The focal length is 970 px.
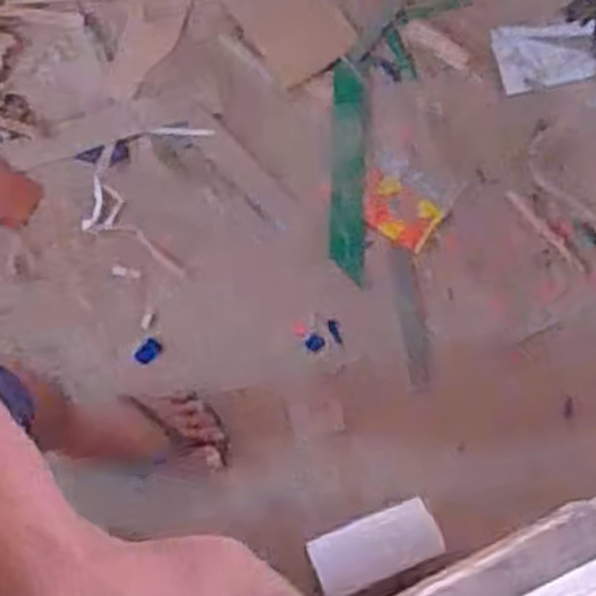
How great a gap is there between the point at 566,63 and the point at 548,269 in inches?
11.74

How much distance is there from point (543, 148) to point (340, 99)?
0.296m

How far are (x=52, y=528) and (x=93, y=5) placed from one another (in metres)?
1.166

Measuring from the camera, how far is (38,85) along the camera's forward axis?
1.357 m

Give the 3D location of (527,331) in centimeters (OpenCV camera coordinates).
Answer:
(31.2, 4.4, 133.2)

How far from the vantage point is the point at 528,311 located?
1.341 meters

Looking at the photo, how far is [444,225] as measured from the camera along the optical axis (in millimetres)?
1367

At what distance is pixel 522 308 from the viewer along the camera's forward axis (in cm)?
134.2

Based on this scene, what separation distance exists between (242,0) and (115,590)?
1.171 metres

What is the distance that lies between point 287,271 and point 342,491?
12.04 inches

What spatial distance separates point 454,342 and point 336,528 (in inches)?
11.89

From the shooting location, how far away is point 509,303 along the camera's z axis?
134.4cm

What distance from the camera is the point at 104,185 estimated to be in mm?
1340

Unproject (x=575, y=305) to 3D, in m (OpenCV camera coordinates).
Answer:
(0.380, 0.009, 1.339)

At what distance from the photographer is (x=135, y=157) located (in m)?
1.345

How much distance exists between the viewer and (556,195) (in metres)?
1.372

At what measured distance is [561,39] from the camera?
137.8 centimetres

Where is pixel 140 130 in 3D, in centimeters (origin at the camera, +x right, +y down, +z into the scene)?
(-22.2, -23.6, 135.1)
